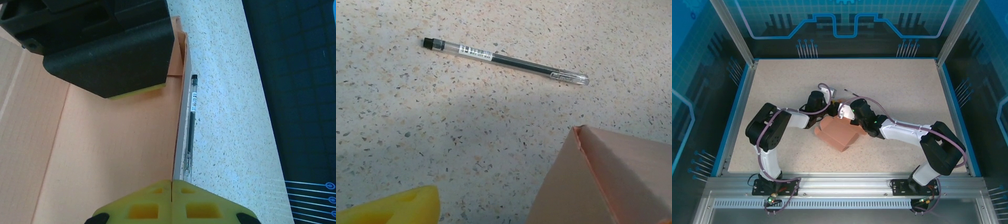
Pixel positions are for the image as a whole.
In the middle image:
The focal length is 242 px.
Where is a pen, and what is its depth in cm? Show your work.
Location: (506, 61)
Edges: (422, 41), (588, 81)
Size in pixels = sqrt((588 - 422)^2 + (81 - 41)^2) = 171 px
Real size ≈ 14.3 cm
Distance from the camera = focal length * real size / size in pixels = 242 * 14.3 / 171 = 20.2 cm
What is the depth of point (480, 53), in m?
0.187
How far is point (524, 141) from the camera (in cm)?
17.0
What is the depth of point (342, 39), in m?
0.160
